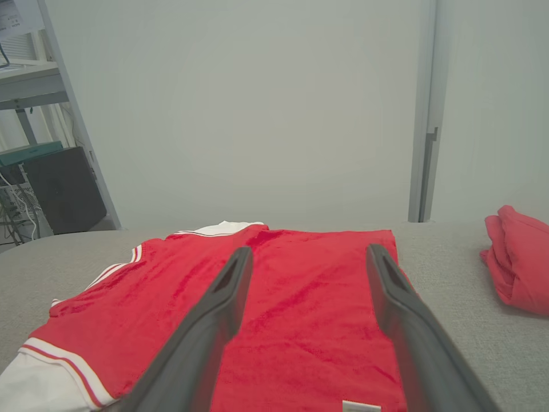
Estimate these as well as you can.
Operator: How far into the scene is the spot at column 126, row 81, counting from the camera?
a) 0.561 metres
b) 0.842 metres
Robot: b) 0.842 metres
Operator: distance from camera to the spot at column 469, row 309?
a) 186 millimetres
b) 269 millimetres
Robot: b) 269 millimetres
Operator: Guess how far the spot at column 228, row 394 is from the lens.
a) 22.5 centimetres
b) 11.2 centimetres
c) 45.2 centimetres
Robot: a) 22.5 centimetres
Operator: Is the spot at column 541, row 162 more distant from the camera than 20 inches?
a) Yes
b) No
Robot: a) Yes
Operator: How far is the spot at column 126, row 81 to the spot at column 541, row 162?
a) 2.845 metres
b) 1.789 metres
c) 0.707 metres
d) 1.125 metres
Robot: d) 1.125 metres
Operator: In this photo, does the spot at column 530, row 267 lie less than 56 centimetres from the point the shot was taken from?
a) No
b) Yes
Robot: b) Yes
